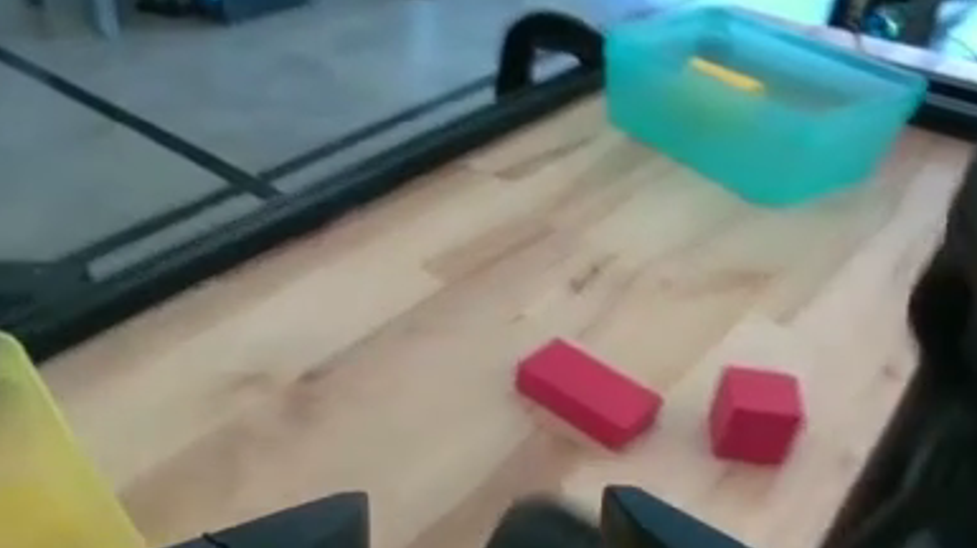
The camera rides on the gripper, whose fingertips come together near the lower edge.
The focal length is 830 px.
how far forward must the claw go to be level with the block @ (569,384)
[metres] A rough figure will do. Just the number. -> 0.25
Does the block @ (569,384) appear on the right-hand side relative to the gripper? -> yes
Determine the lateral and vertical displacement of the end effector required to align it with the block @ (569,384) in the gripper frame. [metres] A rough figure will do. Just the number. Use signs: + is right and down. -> [0.06, 0.07]
